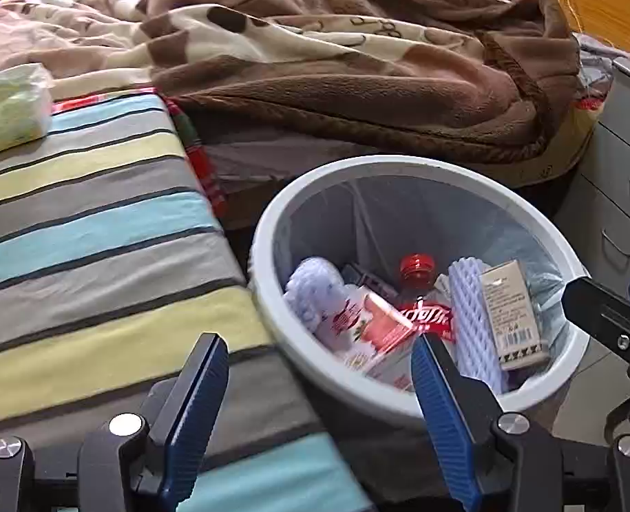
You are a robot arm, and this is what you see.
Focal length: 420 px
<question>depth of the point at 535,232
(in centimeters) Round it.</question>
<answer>32 cm</answer>
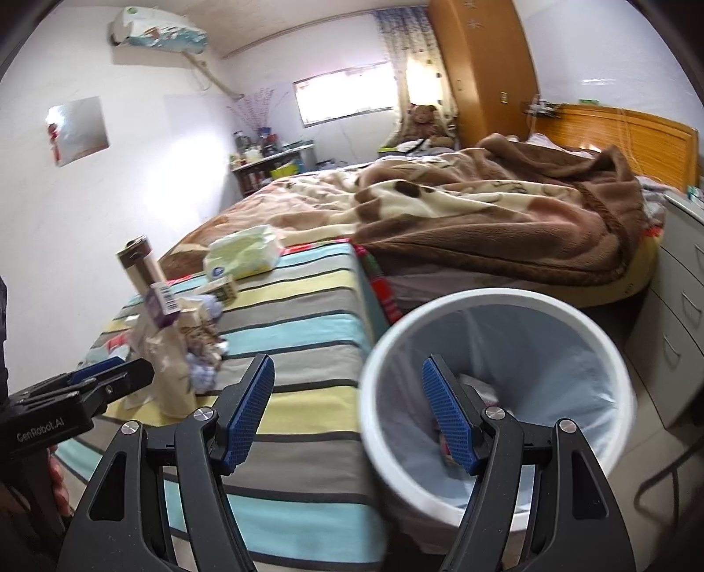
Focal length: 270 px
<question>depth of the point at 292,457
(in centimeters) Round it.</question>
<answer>17 cm</answer>
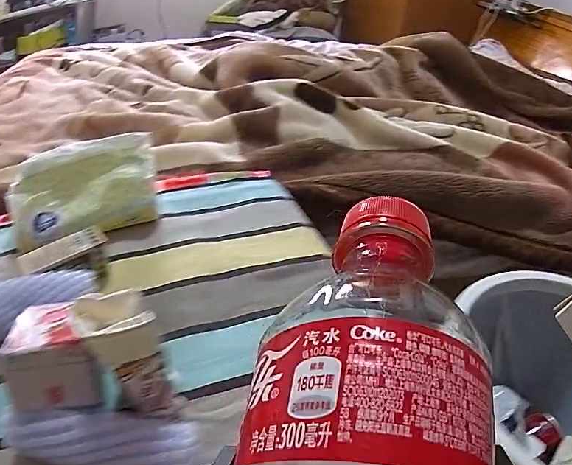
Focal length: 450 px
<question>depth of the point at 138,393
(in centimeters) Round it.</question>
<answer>20 cm</answer>
